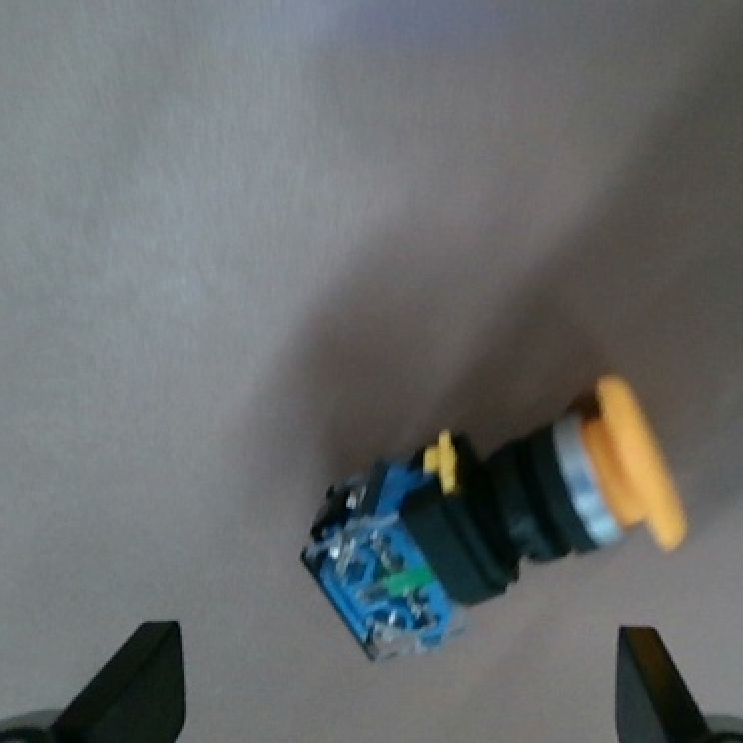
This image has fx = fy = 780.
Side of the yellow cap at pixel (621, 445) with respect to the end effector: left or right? Right
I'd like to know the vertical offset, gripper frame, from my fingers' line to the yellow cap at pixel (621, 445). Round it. 4 cm up
